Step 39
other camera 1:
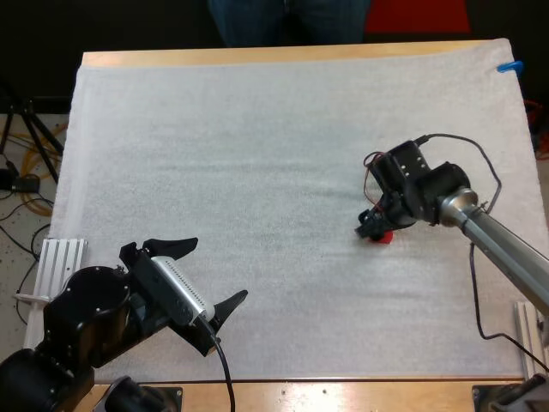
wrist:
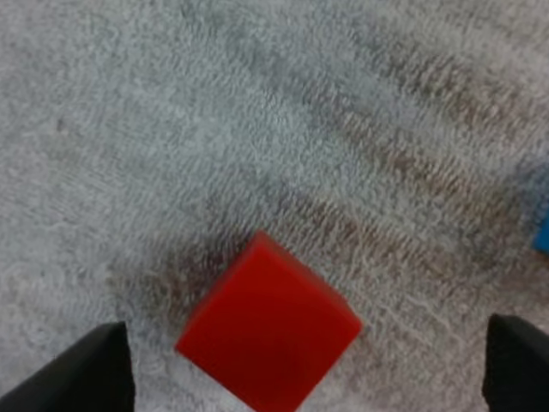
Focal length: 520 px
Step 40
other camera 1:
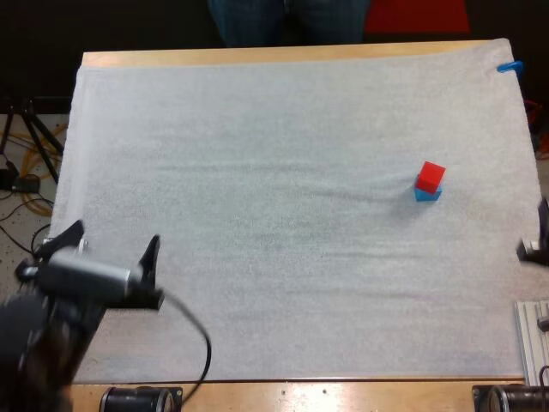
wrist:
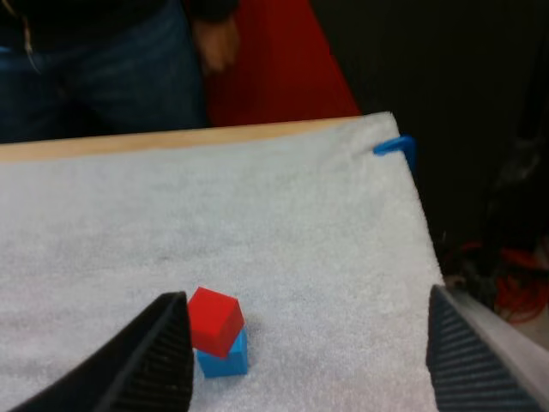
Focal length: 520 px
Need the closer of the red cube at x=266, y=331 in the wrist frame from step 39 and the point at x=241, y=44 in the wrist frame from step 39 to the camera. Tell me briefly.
the red cube at x=266, y=331 in the wrist frame from step 39
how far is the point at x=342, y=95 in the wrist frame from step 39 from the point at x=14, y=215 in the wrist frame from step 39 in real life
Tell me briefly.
Best guess: 12.2 cm.
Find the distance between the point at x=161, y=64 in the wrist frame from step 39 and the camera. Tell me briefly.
The point at x=161, y=64 in the wrist frame from step 39 sits about 18.2 cm away.
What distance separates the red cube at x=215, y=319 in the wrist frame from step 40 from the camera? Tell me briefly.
Around 43.4 cm.
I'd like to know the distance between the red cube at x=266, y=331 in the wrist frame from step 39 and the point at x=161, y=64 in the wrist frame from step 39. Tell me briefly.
Best guess: 9.8 cm.
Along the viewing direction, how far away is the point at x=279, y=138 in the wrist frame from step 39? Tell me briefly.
It's 18.6 cm away.
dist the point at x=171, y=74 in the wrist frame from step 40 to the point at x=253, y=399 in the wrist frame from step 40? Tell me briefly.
Around 51.4 cm.
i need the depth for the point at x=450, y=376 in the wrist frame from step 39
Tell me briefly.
Estimated at 19.8 cm.
